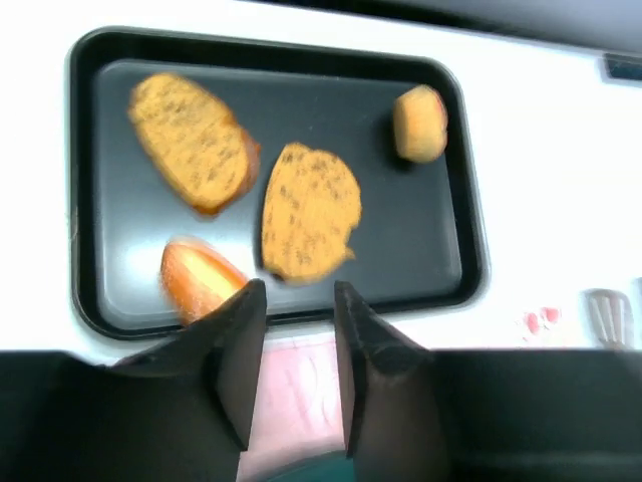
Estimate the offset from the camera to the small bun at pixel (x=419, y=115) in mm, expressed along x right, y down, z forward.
(91, -110, 336)
